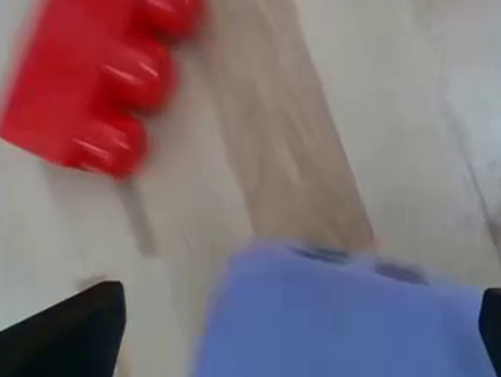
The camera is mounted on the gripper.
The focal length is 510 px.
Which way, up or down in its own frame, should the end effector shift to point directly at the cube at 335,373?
down
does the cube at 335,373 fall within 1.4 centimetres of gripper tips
no
